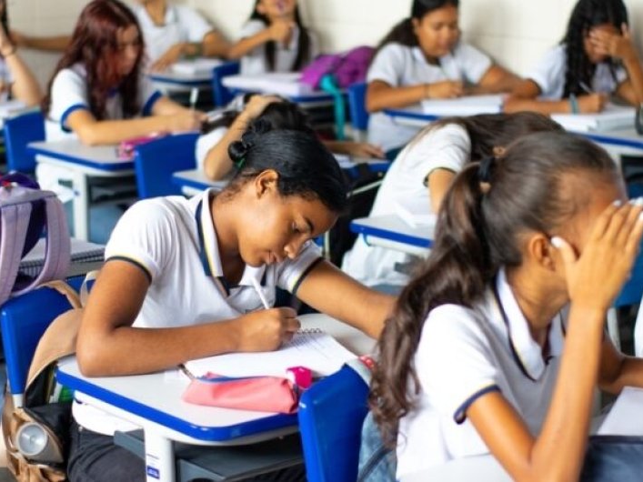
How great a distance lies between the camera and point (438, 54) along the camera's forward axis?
18.2 ft

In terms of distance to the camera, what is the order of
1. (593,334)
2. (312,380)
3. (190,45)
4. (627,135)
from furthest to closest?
(190,45) > (627,135) > (312,380) > (593,334)

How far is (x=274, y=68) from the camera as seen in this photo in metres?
6.69

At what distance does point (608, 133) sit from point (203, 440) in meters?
3.00

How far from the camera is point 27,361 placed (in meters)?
2.30

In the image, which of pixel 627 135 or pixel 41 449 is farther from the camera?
pixel 627 135

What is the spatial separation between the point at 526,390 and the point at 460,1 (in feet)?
14.2

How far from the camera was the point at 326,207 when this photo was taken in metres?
2.17

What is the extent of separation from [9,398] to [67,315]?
256mm

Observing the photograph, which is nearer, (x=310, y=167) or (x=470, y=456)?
(x=470, y=456)

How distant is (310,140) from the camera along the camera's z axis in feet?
7.27

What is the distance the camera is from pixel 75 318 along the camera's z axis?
87.1 inches

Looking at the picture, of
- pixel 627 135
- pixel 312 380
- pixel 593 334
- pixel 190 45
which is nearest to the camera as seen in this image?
pixel 593 334

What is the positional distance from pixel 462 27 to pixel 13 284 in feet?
12.4

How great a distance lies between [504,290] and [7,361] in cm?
99

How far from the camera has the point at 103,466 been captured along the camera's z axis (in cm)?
213

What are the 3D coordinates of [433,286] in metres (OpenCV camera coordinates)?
(0.15, 0.06, 1.71)

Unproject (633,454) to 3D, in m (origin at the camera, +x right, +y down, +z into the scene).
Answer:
(0.34, 0.24, 1.43)

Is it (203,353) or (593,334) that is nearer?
(593,334)

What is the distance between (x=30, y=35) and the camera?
23.8 feet

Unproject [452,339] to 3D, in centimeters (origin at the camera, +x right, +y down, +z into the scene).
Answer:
(17, 13, 165)

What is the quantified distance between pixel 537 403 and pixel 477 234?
25 cm

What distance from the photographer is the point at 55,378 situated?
2223 millimetres
